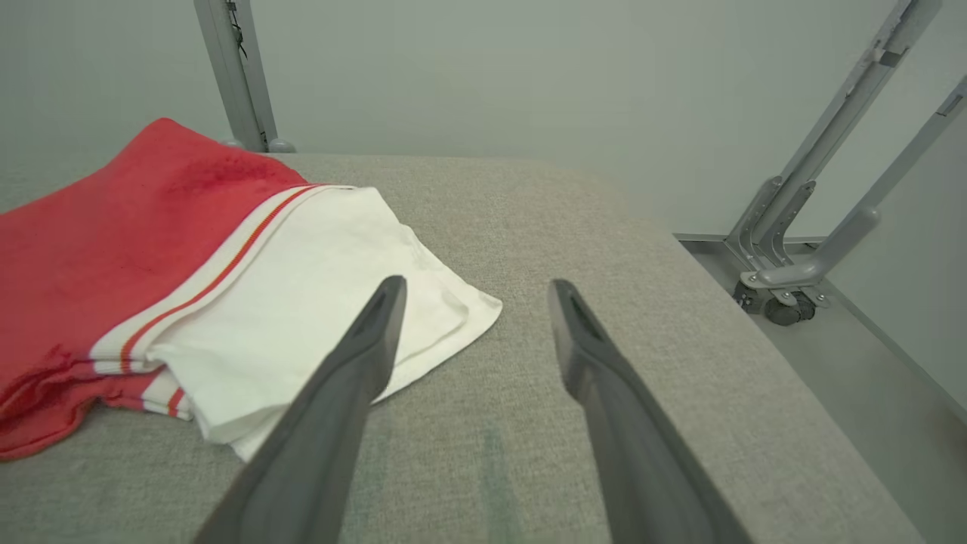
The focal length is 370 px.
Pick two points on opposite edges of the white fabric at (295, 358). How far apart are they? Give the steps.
True span ≈ 13.1 cm
Edges: (209, 440), (419, 242)
Span in pixels = √((419 - 209)² + (440 - 242)²) = 289 px
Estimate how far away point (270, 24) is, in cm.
48.5
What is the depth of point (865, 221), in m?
0.674
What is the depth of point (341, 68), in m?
0.534
